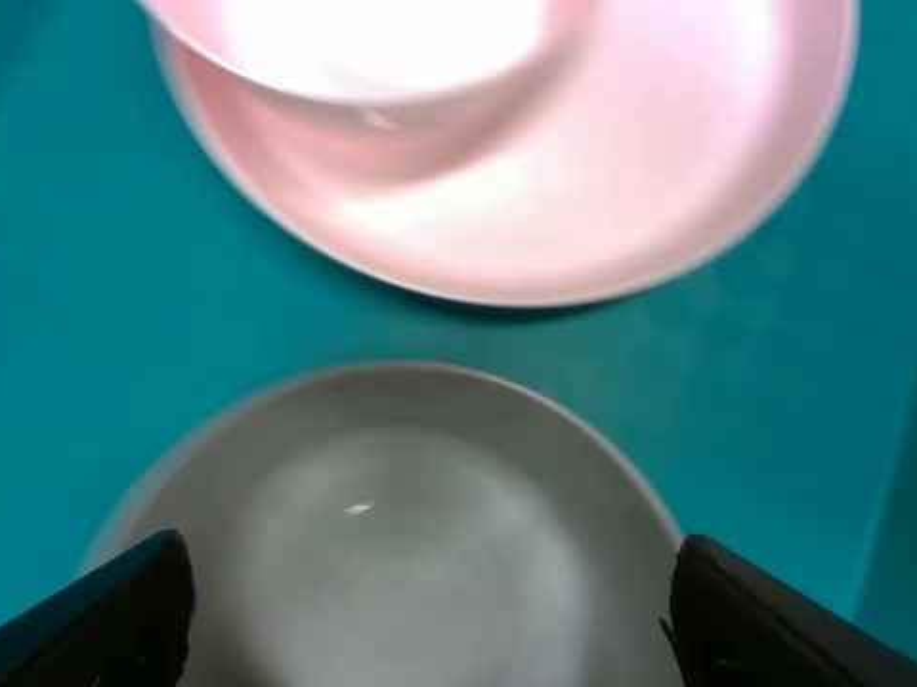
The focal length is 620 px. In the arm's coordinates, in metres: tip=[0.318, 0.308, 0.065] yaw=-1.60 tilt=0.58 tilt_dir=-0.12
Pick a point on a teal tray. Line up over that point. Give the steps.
Teal tray: pixel (81, 296)
Going straight down, the gripper lands at: (416, 513)
Offset right in the image: about -0.091 m
Offset up in the image: about 0.055 m
Image right, in the arm's axes = (cos(yaw), sin(yaw)) = (cos(-1.60), sin(-1.60)) = (-0.029, -1.000)
Image up, in the arm's axes = (-sin(yaw), cos(yaw)) = (1.000, -0.029)
Move = offset right * image right + offset up * image up = -0.091 * (-0.029, -1.000) + 0.055 * (1.000, -0.029) = (0.058, 0.089) m
Goal = tip + move = (0.318, 0.308) + (0.058, 0.089) = (0.376, 0.397) m
Length of the move = sqrt(0.058^2 + 0.089^2) = 0.106 m
Already lined up (within 0.02 m)? 0.106 >= 0.02, so no
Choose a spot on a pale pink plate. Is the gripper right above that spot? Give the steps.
Pale pink plate: pixel (650, 151)
Going straight down, the gripper lands at: (416, 513)
Offset right in the image: about 0.063 m
Offset up in the image: about 0.097 m
Image right, in the arm's axes = (cos(yaw), sin(yaw)) = (cos(-1.60), sin(-1.60)) = (-0.029, -1.000)
Image up, in the arm's axes = (-sin(yaw), cos(yaw)) = (1.000, -0.029)
Move = offset right * image right + offset up * image up = 0.063 * (-0.029, -1.000) + 0.097 * (1.000, -0.029) = (0.095, -0.066) m
Goal = tip + move = (0.318, 0.308) + (0.095, -0.066) = (0.413, 0.242) m
Length of the move = sqrt(0.095^2 + (-0.066)^2) = 0.116 m
Lined up (within 0.02 m)? 0.116 >= 0.02, so no
